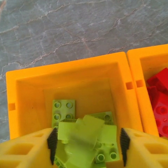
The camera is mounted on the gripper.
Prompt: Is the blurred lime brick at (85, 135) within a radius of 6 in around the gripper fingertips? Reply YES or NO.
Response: YES.

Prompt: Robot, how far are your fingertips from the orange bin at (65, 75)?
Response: About 70 mm.

